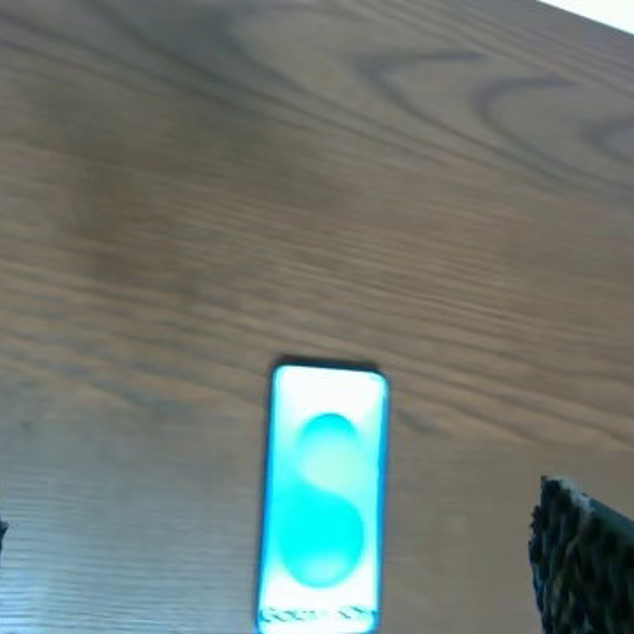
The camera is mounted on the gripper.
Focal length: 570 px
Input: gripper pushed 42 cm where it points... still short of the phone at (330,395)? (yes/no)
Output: No.
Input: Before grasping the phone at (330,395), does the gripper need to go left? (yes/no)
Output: No.
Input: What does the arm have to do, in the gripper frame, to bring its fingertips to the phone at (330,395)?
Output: Right by 3.2 cm, down by 12.5 cm and forward by 22.3 cm.
